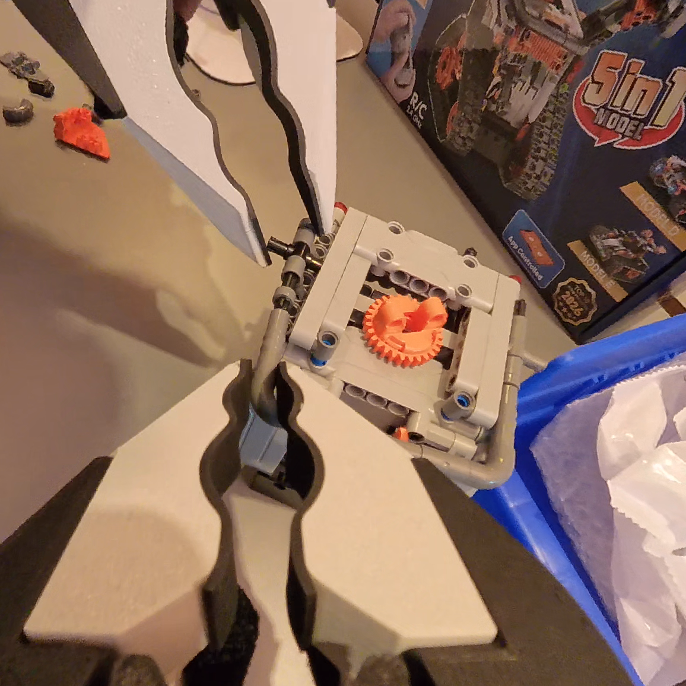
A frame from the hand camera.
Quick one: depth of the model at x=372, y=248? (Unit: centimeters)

19.0 centimeters

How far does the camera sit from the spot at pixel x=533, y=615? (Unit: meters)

0.067 meters

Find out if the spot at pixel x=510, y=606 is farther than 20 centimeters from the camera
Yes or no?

no

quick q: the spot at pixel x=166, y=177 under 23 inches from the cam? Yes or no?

yes

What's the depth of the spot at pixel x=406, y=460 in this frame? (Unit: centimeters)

9.5 centimeters

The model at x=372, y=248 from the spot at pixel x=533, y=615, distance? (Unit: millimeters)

143 millimeters

